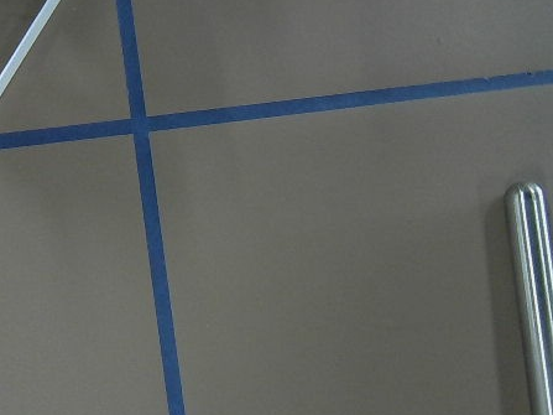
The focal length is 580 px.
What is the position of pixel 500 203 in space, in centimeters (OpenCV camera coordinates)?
(15.1, -0.3, 40.0)

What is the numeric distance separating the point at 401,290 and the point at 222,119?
16.4 centimetres

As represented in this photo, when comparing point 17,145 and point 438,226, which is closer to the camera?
point 17,145

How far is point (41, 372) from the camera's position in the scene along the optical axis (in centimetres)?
35.5

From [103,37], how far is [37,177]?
0.328ft

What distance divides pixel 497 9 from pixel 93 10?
10.76 inches

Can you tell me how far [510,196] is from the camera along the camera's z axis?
0.396m

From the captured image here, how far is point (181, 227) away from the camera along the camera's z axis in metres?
0.370

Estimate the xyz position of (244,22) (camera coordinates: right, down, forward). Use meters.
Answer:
(-0.021, -0.122, 0.381)

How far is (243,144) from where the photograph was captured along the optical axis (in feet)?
1.240

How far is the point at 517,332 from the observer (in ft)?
1.305

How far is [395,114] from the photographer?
39.3cm

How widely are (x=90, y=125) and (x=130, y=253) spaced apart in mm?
86

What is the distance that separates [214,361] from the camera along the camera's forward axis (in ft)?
1.215

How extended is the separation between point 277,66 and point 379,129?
0.080m

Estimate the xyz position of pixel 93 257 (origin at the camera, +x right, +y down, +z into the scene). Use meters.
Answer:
(-0.117, 0.032, 0.362)

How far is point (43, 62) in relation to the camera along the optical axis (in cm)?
36.2

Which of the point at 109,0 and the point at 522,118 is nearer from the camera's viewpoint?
the point at 109,0

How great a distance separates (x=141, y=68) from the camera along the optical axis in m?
0.370

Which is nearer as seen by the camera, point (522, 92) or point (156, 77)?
point (156, 77)

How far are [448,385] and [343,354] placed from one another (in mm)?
74
